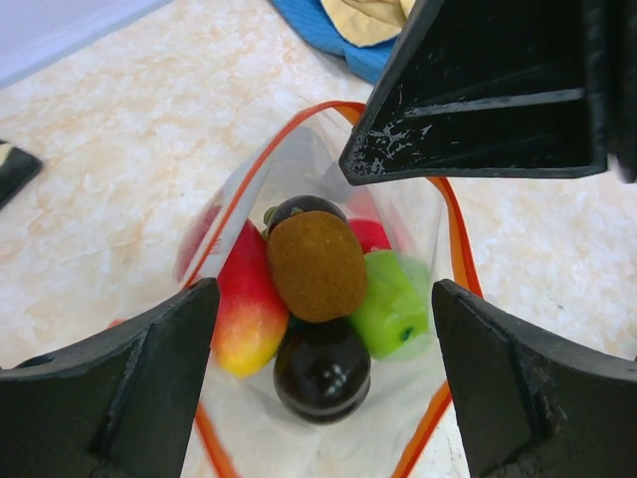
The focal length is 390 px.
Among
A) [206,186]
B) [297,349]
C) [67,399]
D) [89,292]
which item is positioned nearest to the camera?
[67,399]

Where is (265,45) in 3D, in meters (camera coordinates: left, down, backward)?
(0.077, -0.256, -0.510)

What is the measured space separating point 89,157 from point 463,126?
42.0cm

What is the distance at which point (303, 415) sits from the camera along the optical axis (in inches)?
9.28

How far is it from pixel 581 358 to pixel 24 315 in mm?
413

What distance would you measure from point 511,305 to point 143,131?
0.438 m

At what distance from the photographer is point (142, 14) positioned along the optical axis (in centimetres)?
50.9

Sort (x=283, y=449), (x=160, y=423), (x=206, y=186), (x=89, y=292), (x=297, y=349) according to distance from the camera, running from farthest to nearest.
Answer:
(x=206, y=186)
(x=89, y=292)
(x=283, y=449)
(x=297, y=349)
(x=160, y=423)

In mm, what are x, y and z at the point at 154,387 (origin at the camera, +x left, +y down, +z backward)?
(42, 37, -96)

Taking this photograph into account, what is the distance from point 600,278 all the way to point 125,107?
1.861 ft

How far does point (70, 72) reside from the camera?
45.5 centimetres

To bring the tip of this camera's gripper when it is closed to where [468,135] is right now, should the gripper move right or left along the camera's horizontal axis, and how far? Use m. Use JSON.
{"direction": "right", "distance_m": 0.042}

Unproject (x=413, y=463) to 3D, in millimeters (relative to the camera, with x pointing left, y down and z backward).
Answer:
(-76, 190, -327)

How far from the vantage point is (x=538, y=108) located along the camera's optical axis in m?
0.102

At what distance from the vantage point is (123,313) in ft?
1.149

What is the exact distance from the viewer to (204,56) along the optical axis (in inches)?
19.26

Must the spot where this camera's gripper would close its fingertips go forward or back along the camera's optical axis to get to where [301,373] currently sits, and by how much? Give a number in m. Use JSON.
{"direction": "forward", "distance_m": 0.075}

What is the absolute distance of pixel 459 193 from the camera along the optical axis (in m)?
0.448

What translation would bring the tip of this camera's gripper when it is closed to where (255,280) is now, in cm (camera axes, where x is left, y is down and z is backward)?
(4.1, 0.5, -7.7)

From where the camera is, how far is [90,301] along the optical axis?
0.351 metres

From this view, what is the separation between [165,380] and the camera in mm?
102

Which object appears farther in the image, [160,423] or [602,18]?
[160,423]

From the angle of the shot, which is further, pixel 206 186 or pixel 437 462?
pixel 206 186

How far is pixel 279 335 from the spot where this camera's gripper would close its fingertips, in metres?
0.095

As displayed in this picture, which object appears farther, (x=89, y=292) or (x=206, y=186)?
(x=206, y=186)

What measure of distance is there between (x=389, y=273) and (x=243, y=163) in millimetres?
241

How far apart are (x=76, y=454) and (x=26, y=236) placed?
387 mm
